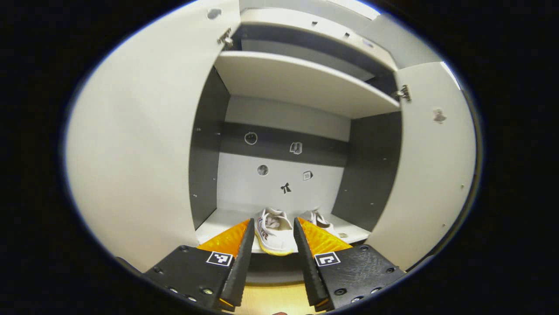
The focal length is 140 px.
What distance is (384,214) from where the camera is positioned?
10.14 inches

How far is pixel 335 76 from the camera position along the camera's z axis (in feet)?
0.732

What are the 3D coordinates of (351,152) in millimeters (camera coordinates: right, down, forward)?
(273, -27, 471)

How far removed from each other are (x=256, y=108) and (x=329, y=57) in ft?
1.027

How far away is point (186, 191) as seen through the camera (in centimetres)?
19.2

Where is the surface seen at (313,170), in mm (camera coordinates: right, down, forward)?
(128, 49, 489)

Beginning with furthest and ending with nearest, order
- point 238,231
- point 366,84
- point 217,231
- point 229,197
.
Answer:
point 229,197
point 217,231
point 366,84
point 238,231

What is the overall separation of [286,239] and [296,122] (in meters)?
0.387

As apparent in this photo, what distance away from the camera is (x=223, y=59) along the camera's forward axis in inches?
7.59

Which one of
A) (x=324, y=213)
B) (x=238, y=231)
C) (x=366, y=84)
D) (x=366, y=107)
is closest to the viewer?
(x=238, y=231)

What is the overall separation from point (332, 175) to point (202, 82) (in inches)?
20.24

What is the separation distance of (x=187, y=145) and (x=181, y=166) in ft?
0.131

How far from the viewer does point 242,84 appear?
1.066 ft

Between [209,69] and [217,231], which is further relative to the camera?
[217,231]

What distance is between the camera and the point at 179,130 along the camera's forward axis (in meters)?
0.155

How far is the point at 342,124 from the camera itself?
1.557 ft

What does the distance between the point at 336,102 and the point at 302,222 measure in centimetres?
38.1

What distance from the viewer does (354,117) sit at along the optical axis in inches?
17.34

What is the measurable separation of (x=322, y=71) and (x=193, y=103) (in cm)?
24.5

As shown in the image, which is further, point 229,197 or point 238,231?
point 229,197

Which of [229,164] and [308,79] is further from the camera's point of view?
[229,164]

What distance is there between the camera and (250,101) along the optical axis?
0.418 metres

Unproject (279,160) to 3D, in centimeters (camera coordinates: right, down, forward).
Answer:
(0.5, 0.5, 46.5)
